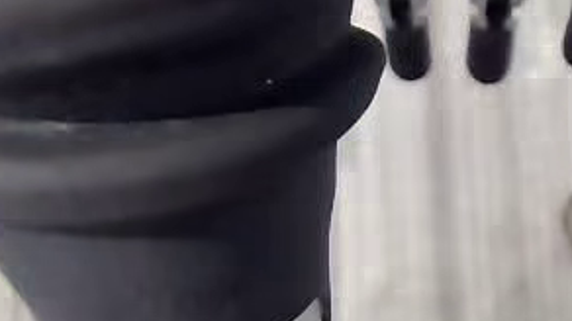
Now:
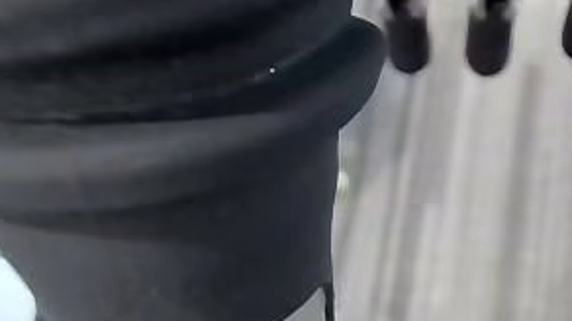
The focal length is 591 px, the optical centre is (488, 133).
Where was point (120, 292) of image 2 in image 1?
on the gripper
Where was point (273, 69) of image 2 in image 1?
on the gripper
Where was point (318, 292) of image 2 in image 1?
on the gripper
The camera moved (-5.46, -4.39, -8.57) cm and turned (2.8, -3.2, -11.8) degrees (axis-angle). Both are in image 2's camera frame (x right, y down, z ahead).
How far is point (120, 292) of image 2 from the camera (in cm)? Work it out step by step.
Match in image 1: it moves with the camera, so can't triangulate
Depth by eye ≈ 5.6 cm
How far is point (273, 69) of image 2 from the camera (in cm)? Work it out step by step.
Match in image 1: it moves with the camera, so can't triangulate
Depth by eye ≈ 5.3 cm
